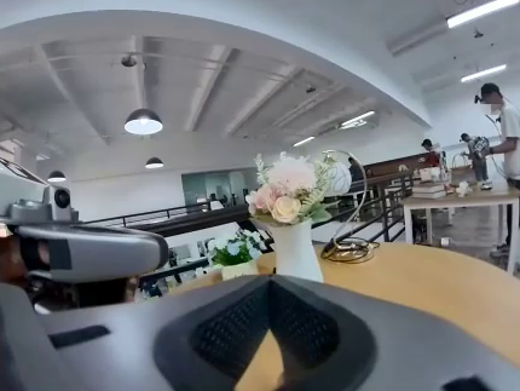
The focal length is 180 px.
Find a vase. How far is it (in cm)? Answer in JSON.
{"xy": [295, 254], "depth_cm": 27.2}
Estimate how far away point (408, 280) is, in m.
0.37
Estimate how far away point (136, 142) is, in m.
4.90
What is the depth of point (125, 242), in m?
0.09
